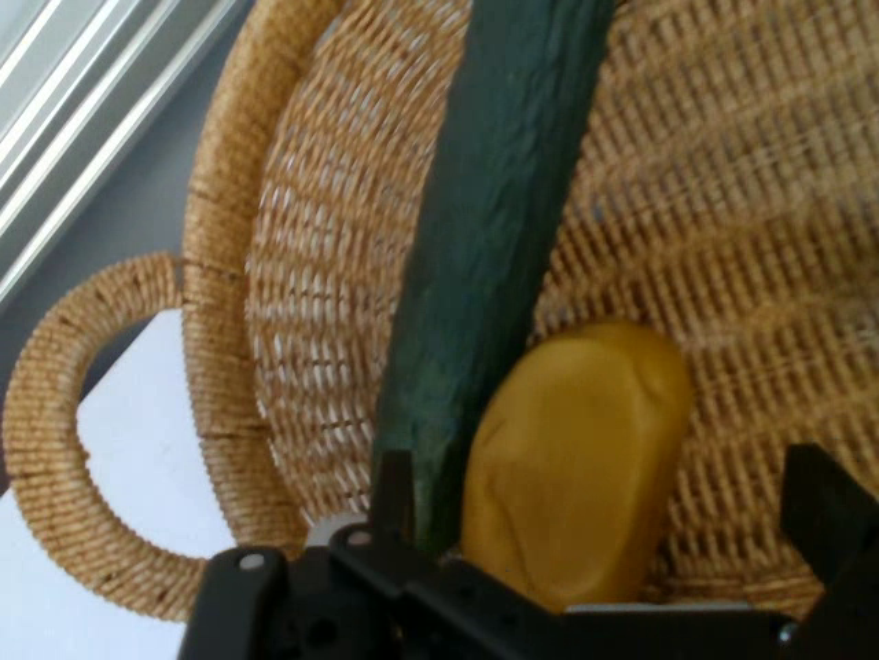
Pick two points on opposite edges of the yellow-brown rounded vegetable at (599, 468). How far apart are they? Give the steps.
Actual span ≈ 5.3 cm
Edges: (474, 438), (673, 486)
Span in the image = √((673 - 474)² + (486 - 438)²) = 205 px
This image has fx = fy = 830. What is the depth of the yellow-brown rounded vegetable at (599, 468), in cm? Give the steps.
Distance from the camera = focal length · actual span / span in the image = 830 · 5.3 / 205 = 21.5 cm
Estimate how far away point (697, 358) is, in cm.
25.3
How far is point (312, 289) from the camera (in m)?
0.284
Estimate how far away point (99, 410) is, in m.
0.366
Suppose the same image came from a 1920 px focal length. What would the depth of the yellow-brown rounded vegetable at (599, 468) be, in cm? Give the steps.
Distance from the camera = focal length · actual span / span in the image = 1920 · 5.3 / 205 = 49.6 cm
